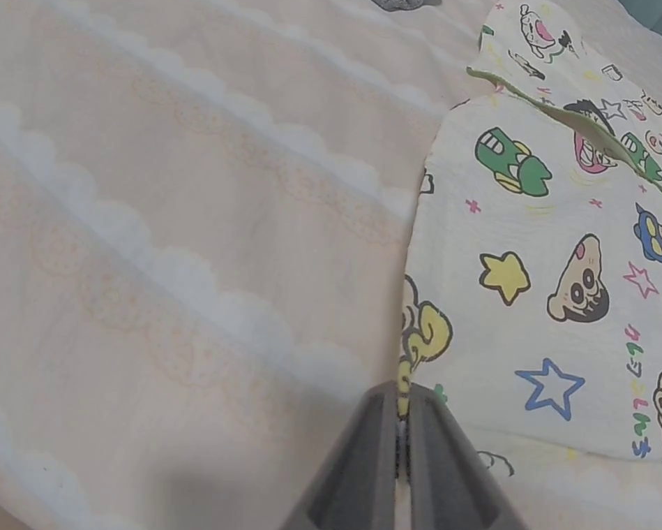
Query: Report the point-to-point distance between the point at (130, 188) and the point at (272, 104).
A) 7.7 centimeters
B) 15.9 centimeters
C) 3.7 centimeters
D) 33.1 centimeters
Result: A
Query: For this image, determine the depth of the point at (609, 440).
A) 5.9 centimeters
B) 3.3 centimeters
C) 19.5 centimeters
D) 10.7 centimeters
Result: D
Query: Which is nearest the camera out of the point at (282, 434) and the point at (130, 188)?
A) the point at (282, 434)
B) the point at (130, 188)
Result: A
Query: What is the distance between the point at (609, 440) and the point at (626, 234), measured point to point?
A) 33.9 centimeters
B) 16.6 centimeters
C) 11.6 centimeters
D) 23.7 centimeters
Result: C
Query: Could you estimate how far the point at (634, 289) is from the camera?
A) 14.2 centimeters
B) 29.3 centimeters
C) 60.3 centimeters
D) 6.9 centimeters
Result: A
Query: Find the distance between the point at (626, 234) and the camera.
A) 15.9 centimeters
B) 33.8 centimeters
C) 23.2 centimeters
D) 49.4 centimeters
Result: A
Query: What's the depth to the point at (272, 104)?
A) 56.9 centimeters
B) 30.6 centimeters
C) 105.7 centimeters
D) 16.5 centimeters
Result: D
